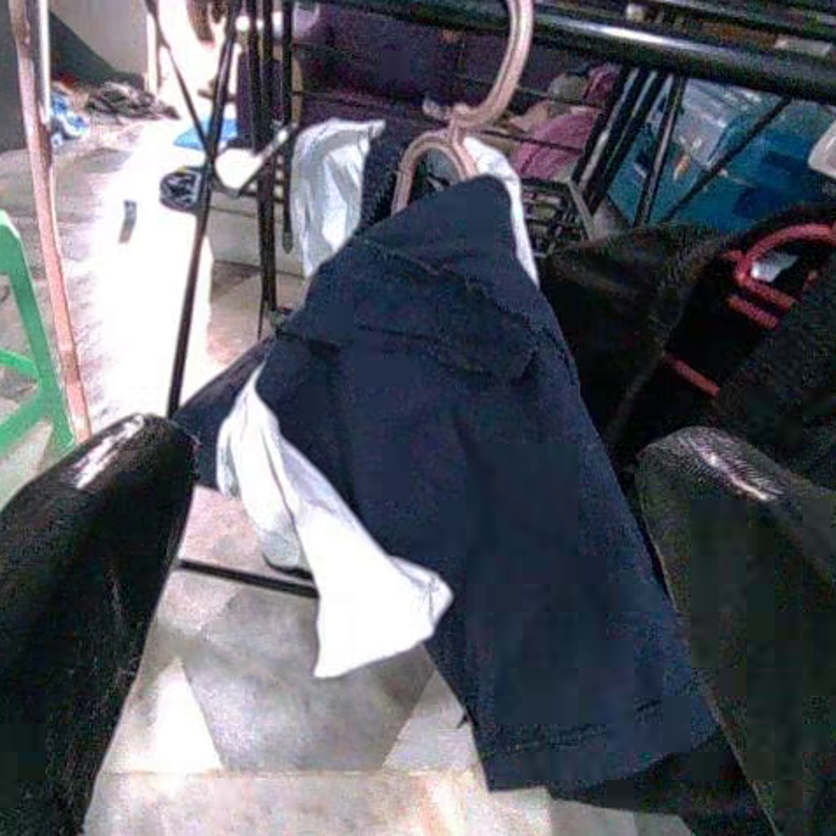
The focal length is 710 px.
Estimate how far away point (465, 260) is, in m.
0.306
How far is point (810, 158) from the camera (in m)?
0.929
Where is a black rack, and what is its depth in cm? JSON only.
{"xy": [687, 37], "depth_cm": 28.9}
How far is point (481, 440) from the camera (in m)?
0.334
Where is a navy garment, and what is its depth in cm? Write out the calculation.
Location: (418, 375)
Edge pixels: (359, 236), (580, 785)
Size in pixels = √((580 - 359)² + (785 - 236)²) = 592 px
Actual size ≈ 27.2 cm
Depth = focal length · actual size / size in pixels = 710 · 27.2 / 592 = 32.6 cm
